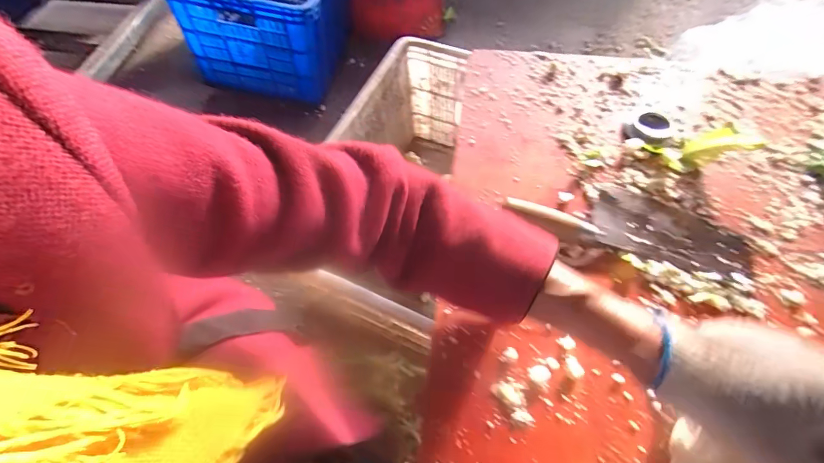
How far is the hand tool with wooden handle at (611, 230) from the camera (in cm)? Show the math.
Edge pixels: (502, 200), (750, 260)
Actual size ≈ 27.6 cm
Apparent size = √((750 - 502)² + (260 - 200)²) = 255 px
Focal length ≈ 390 px
Depth = focal length · actual size / apparent size = 390 · 27.6 / 255 = 42.2 cm
